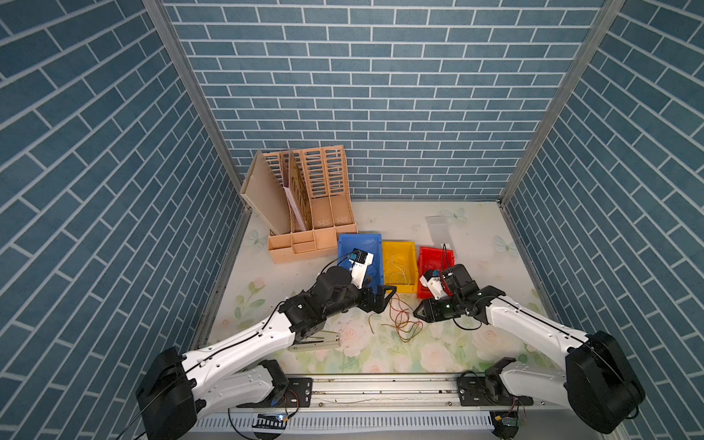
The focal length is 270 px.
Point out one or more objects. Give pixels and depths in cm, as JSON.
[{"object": "peach desk file organizer", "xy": [322, 173], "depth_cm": 111.9}, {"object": "beige folder board", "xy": [261, 186], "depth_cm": 99.0}, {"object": "pink framed printed board", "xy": [295, 192], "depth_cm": 90.6}, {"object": "small green circuit board", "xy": [512, 421], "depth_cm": 71.7}]
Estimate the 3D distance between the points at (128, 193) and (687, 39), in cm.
126.5
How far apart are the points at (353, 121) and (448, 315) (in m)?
0.716
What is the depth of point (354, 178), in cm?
118.5
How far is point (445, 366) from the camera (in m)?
0.804
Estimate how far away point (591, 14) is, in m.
0.745
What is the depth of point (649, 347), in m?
0.637
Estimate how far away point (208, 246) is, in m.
0.975
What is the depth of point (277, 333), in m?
0.509
